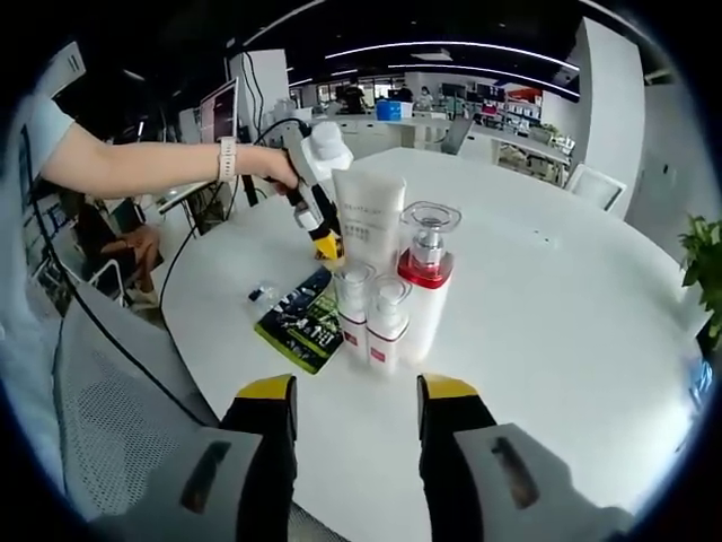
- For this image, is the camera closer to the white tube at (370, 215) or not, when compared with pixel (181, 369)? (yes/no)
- yes
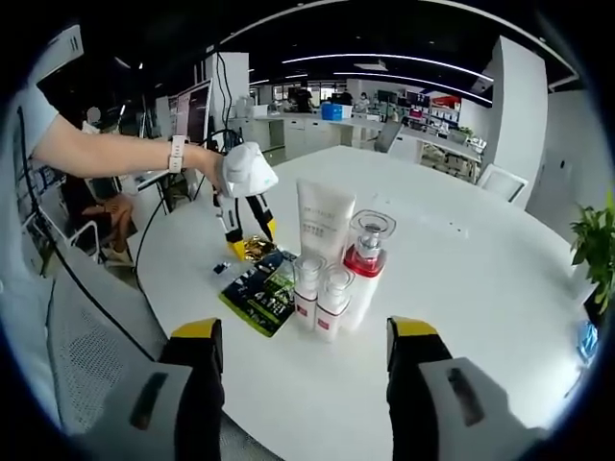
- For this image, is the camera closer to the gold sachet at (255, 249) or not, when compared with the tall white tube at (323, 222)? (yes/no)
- no
